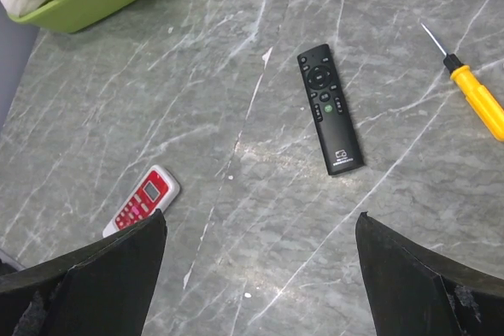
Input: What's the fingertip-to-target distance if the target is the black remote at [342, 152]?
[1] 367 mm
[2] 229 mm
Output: 2
